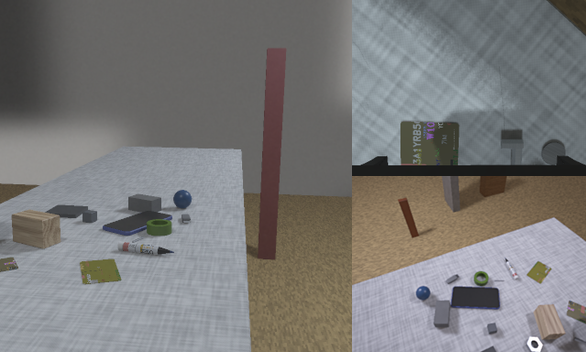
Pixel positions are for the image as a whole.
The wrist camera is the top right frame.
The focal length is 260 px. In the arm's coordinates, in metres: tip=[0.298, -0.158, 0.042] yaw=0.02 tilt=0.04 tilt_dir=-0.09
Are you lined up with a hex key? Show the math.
Hex key: pixel (515, 150)
Spot straight below the gripper: (468, 122)
Error right in the image ≈ 0.044 m
Error up in the image ≈ -0.025 m
Image right, in the arm's axes = (cos(yaw), sin(yaw)) = (cos(0.02), sin(0.02)) = (1.000, 0.020)
Image up, in the arm's axes = (-sin(yaw), cos(yaw)) = (-0.020, 1.000)
Move = error right · image right + error up · image up = 0.044 · (1.000, 0.020) + (-0.025) · (-0.020, 1.000) = (0.044, -0.024) m
Goal = tip + move = (0.298, -0.158) + (0.044, -0.024) = (0.342, -0.182) m
Length of the move = √(0.044² + (-0.024)²) = 0.050 m
Lined up (within 0.02 m)? 0.050 ≥ 0.02, so no
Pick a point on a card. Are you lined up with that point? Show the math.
Card: pixel (429, 143)
Spot straight below the gripper: (468, 122)
Error right in the image ≈ -0.035 m
Error up in the image ≈ -0.019 m
Image right, in the arm's axes = (cos(yaw), sin(yaw)) = (cos(0.02), sin(0.02)) = (1.000, 0.020)
Image up, in the arm's axes = (-sin(yaw), cos(yaw)) = (-0.020, 1.000)
Move = error right · image right + error up · image up = -0.035 · (1.000, 0.020) + (-0.019) · (-0.020, 1.000) = (-0.035, -0.020) m
Goal = tip + move = (0.298, -0.158) + (-0.035, -0.020) = (0.263, -0.178) m
Length of the move = √((-0.035)² + (-0.020)²) = 0.040 m
Lined up (within 0.02 m)? 0.040 ≥ 0.02, so no
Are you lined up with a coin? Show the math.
Coin: pixel (552, 152)
Spot straight below the gripper: (468, 122)
Error right in the image ≈ 0.080 m
Error up in the image ≈ -0.031 m
Image right, in the arm's axes = (cos(yaw), sin(yaw)) = (cos(0.02), sin(0.02)) = (1.000, 0.020)
Image up, in the arm's axes = (-sin(yaw), cos(yaw)) = (-0.020, 1.000)
Move = error right · image right + error up · image up = 0.080 · (1.000, 0.020) + (-0.031) · (-0.020, 1.000) = (0.081, -0.029) m
Goal = tip + move = (0.298, -0.158) + (0.081, -0.029) = (0.379, -0.187) m
Length of the move = √(0.081² + (-0.029)²) = 0.086 m
Lined up (within 0.02 m)? 0.086 ≥ 0.02, so no
